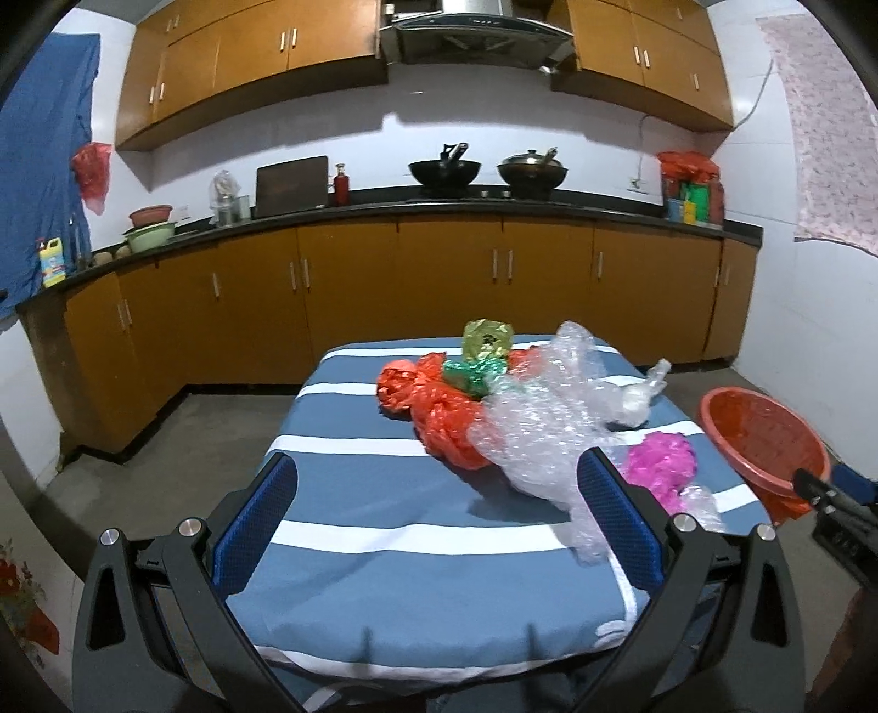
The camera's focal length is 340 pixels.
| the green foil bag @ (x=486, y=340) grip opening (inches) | 2.4 |
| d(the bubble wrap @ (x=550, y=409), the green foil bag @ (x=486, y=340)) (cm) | 17.7 |
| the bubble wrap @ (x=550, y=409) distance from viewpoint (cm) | 24.9 |
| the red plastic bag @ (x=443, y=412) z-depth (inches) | 13.7 |
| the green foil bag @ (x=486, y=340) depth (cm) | 41.3 |
